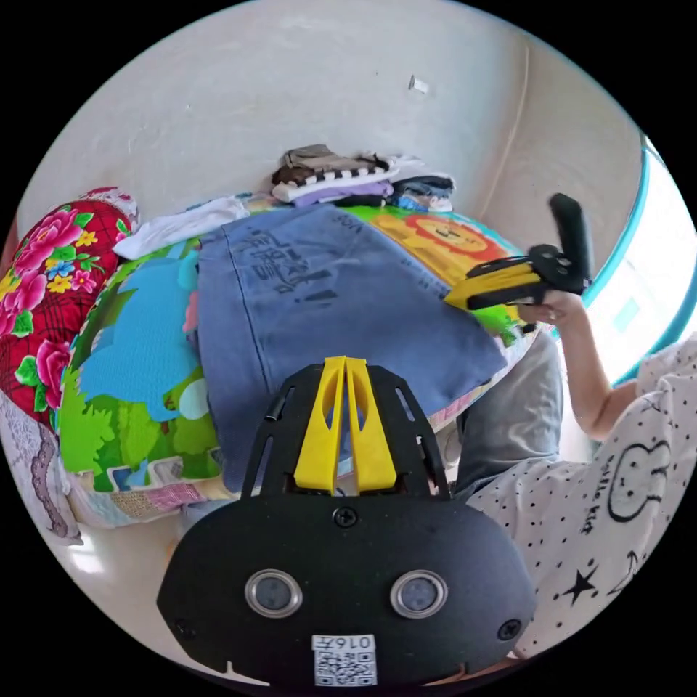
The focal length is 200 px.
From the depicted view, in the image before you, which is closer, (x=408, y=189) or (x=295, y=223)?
(x=295, y=223)

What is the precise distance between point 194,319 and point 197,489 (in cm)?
22.1

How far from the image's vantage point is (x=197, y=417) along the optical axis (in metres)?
0.172

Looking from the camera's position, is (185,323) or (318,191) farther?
(318,191)

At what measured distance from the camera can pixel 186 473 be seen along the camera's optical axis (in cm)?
14.1

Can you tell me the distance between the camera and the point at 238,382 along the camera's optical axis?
0.183 metres

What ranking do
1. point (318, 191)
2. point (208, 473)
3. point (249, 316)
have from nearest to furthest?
point (208, 473) → point (249, 316) → point (318, 191)

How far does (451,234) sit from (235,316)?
0.676 metres

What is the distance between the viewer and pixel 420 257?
1.339 ft

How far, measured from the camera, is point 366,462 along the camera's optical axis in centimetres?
6.6

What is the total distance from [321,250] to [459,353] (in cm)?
28.1

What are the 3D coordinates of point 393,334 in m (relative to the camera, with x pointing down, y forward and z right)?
(-0.024, 0.236, 0.051)

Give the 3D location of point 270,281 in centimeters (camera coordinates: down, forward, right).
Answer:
(-10.8, 27.6, -11.7)

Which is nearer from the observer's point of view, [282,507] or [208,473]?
[282,507]

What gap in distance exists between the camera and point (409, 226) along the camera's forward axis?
0.541 meters

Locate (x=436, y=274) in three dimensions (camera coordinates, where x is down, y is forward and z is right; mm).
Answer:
(-159, 367, 172)

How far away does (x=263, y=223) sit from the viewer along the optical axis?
379 mm

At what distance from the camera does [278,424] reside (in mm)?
78

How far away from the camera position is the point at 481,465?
0.385 meters

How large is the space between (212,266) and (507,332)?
526 millimetres

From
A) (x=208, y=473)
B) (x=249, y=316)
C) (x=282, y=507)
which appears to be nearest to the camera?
(x=282, y=507)

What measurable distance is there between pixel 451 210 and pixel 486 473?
1.088m

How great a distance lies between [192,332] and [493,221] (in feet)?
6.679
